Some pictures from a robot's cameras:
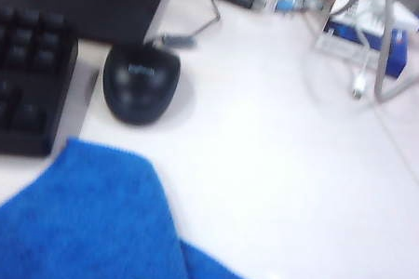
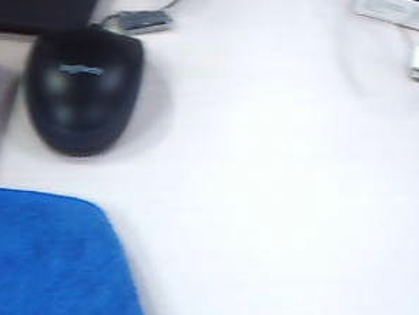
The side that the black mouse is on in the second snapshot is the left.
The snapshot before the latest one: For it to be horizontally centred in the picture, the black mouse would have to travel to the right.
